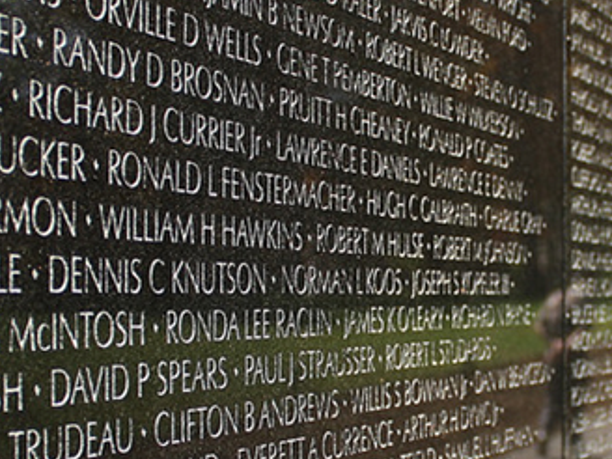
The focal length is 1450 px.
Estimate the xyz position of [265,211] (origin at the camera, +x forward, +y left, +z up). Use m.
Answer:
(1.71, 0.04, 0.02)

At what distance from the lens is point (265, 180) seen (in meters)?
1.71

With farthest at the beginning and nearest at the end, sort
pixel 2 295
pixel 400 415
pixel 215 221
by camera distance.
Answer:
pixel 400 415 → pixel 215 221 → pixel 2 295

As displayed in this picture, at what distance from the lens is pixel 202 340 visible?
1.61 metres

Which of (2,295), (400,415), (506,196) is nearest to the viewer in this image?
(2,295)

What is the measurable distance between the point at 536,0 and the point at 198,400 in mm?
1160

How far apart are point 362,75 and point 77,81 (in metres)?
0.54

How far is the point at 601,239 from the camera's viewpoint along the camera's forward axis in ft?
9.10

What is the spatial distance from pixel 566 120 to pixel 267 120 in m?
1.02

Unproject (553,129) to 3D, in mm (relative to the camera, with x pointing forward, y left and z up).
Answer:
(2528, -433, 177)

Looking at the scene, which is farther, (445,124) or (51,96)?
(445,124)

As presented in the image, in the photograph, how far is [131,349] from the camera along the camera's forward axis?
151cm

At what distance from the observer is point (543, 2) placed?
2494mm

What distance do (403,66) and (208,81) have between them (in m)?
0.46

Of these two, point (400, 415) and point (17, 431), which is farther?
point (400, 415)

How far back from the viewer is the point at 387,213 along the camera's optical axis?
1.98 meters

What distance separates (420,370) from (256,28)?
59cm

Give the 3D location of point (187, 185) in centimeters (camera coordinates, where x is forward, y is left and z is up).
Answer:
(158, 12, 5)

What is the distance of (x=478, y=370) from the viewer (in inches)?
87.5

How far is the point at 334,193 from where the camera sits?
1846 mm

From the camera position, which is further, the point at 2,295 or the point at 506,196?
the point at 506,196

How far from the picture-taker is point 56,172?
4.70 feet

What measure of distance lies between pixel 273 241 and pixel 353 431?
300mm
